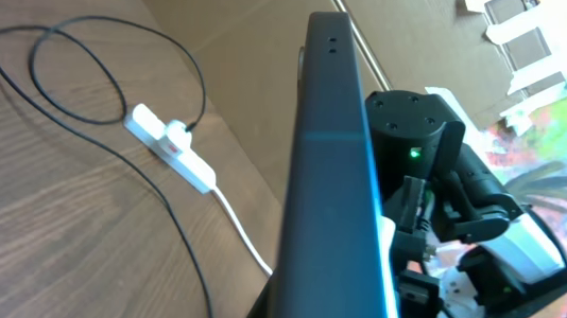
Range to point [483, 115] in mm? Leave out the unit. 892
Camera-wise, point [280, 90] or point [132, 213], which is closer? point [132, 213]
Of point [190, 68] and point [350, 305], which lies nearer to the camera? point [350, 305]
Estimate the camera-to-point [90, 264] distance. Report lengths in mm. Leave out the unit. 412
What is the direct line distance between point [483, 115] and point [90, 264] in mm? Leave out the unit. 932
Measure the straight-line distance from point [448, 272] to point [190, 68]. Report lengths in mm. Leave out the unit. 818
